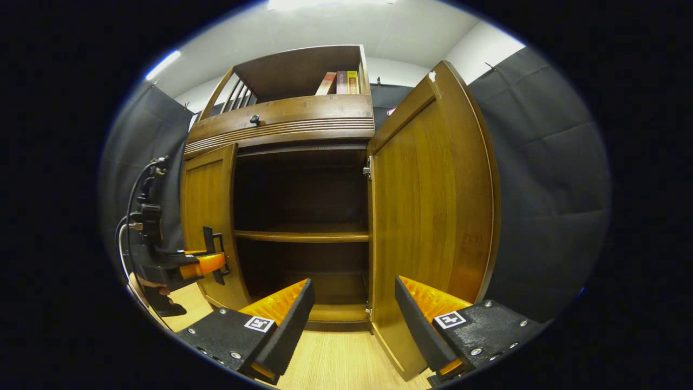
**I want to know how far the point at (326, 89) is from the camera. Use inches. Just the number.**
21.0

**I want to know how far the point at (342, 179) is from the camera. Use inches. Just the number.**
29.9

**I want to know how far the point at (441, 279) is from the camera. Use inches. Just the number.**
4.7

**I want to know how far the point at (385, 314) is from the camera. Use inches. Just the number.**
10.3

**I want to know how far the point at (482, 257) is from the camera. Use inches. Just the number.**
3.1

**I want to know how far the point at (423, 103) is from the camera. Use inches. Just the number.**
5.3

